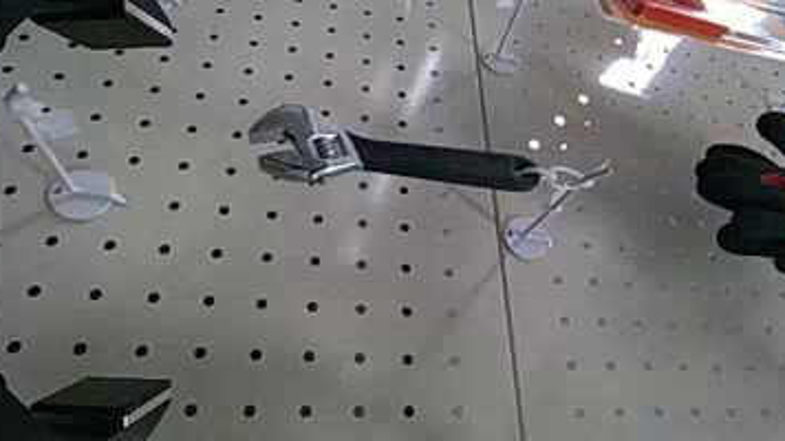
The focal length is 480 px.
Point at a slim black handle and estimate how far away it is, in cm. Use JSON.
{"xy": [442, 164], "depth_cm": 23.9}
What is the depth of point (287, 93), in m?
0.347
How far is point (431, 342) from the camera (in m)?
0.289
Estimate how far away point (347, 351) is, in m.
0.274
